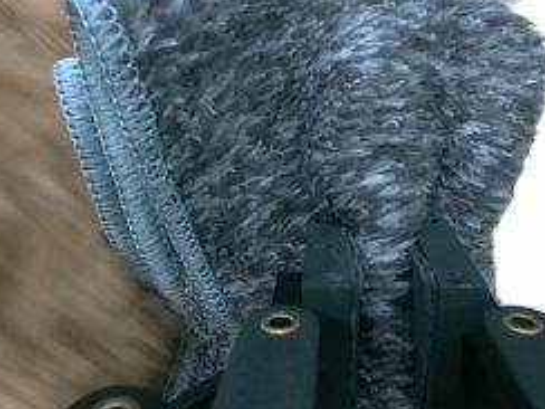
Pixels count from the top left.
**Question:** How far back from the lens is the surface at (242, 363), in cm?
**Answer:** 6.3 cm

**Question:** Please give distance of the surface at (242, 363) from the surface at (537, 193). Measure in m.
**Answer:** 0.187 m

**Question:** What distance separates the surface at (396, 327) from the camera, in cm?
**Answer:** 8.6 cm

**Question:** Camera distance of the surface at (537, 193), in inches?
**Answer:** 8.0 in

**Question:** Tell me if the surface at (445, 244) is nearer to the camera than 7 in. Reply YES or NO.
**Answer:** YES

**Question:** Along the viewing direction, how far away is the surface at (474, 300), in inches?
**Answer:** 2.8 in

